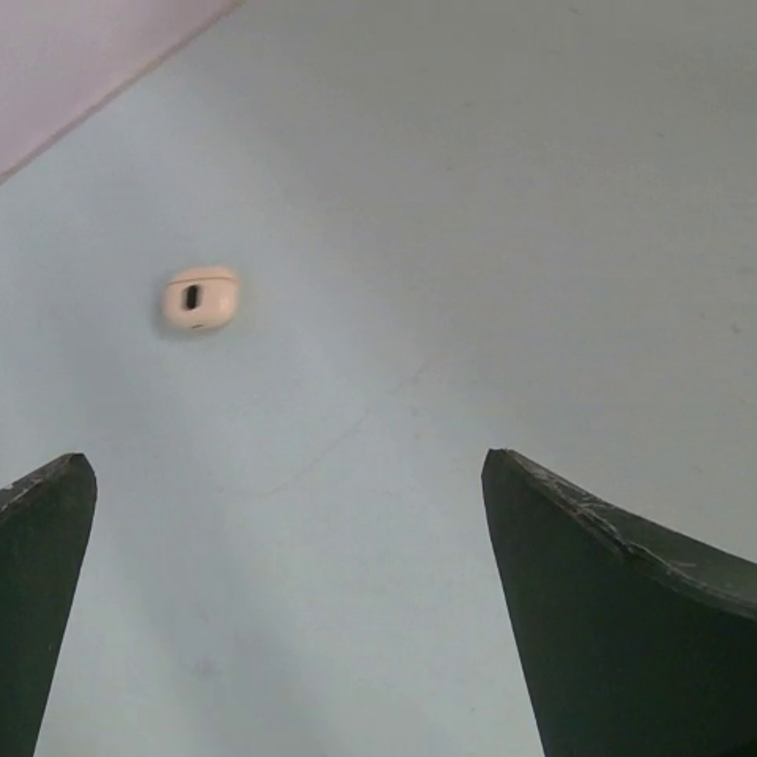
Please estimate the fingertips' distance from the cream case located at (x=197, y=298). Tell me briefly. It measures 336 mm.
